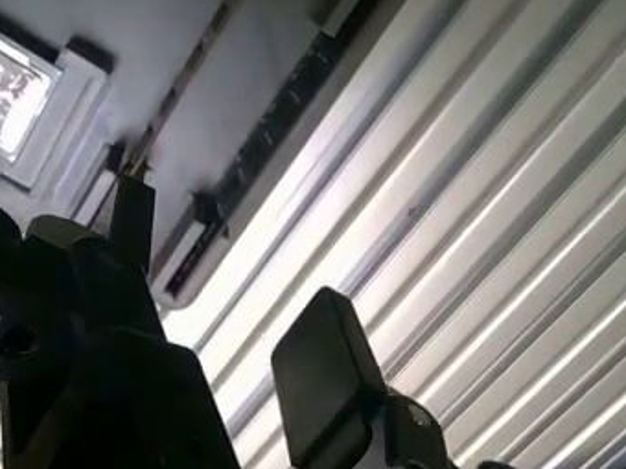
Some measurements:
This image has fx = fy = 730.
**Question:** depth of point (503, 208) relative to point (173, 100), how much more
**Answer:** It's 46mm deeper.

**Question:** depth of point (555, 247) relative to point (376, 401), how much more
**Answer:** It's 187mm deeper.

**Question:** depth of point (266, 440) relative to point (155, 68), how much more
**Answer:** It's 84mm deeper.

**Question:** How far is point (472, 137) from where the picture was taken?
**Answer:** The camera is 287mm from point (472, 137).

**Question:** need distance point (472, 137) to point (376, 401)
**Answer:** 181mm

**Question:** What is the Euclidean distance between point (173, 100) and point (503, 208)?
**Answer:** Somewhere around 136mm.

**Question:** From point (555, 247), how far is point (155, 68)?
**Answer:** I'd say 174mm.

